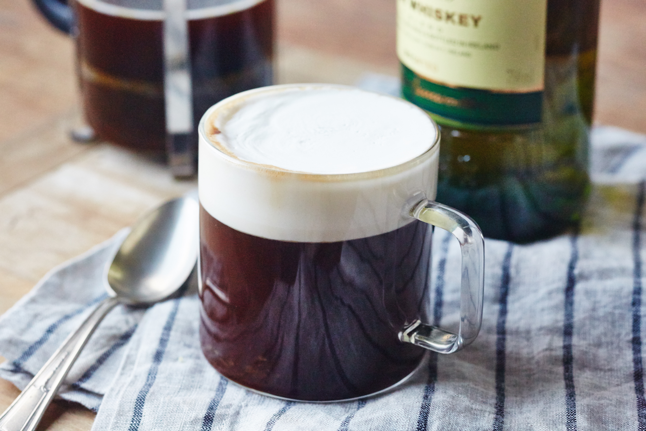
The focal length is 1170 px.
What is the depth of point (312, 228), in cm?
38.3
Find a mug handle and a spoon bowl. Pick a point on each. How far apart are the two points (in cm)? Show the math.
Mug handle: at (468, 280), depth ≈ 39.7 cm
Spoon bowl: at (156, 254), depth ≈ 48.7 cm
Gap in the image plane ≈ 11.9 cm
Depth gap = 48.7 − 39.7 = 9.0 cm
Distance = √(gap in the image plane² + depth gap²) = √(11.9² + 9.0²) = 14.9 cm
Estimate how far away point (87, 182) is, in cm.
57.0
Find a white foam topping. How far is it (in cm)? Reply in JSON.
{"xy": [314, 152], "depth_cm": 39.5}
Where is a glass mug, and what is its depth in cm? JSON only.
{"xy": [325, 273], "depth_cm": 39.1}
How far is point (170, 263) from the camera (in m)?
0.485
